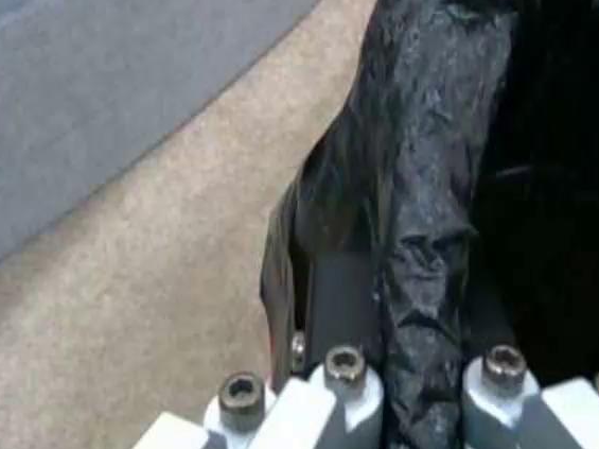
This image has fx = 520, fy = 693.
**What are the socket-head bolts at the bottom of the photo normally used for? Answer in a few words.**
Fastening parts together

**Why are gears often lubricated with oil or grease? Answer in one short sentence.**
Lubrication reduces friction and wear between the gear teeth.

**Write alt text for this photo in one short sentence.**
A robot gripper with metal bolts is at a crinkled black plastic bag above a beige speckled floor.

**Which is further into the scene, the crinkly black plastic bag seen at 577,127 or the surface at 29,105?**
the surface at 29,105

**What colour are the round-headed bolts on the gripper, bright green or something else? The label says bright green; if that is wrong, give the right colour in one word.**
Grey

